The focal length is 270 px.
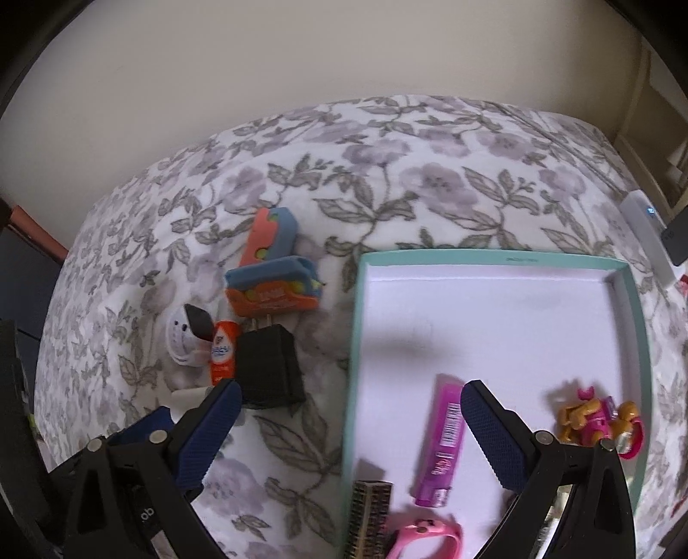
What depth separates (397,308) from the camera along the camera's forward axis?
0.183m

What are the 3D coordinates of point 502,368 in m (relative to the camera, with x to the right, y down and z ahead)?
(0.102, 0.043, 0.151)

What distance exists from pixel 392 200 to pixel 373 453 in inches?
7.90

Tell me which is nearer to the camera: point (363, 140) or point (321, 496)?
point (321, 496)

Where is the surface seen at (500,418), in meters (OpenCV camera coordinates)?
(0.051, 0.039, 0.073)

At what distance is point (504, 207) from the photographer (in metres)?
0.198

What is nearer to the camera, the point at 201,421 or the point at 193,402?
the point at 201,421

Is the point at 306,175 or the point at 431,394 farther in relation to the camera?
the point at 306,175

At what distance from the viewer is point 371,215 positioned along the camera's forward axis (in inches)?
8.65

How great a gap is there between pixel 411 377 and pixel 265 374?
0.305ft

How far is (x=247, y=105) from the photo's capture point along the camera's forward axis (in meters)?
0.332

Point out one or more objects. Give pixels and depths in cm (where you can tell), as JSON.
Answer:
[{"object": "patterned lighter", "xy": [370, 518], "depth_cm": 11.3}, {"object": "pink watch", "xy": [426, 535]}, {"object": "teal-rimmed tray", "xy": [351, 387], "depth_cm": 14.3}, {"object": "pink lighter", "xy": [443, 439], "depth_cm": 13.5}]

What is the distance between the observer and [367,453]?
150 mm

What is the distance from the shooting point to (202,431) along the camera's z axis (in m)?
0.071

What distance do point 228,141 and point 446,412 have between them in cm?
46.0

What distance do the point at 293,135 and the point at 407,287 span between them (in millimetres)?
269

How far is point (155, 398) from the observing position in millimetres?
197

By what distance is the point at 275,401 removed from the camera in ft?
0.511
